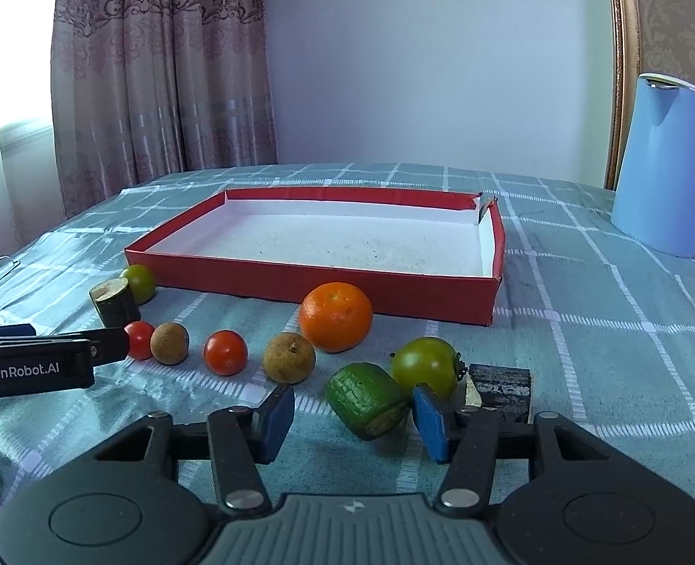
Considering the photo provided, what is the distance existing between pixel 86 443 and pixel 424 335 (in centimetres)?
21.5

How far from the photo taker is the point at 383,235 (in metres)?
0.367

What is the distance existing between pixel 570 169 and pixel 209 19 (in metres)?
1.323

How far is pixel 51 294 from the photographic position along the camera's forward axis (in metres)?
0.304

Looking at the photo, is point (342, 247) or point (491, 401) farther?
point (342, 247)

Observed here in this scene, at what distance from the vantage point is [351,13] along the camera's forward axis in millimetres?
1026

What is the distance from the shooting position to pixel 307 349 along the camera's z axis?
193 millimetres

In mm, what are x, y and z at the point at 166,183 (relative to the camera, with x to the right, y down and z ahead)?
(-394, -221, 714)

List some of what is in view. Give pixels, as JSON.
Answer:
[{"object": "red tray", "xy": [308, 286]}]

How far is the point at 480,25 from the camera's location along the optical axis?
0.864m

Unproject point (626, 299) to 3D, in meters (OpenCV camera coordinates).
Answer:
(0.242, 0.011, 0.252)

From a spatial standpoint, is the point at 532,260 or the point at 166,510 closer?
the point at 166,510

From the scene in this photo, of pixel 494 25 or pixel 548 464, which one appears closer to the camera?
pixel 548 464

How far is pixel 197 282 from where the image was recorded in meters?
0.282

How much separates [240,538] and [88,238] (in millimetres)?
552

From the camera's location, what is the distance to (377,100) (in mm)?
1146

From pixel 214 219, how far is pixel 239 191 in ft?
0.166

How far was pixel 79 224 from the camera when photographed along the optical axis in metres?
0.518
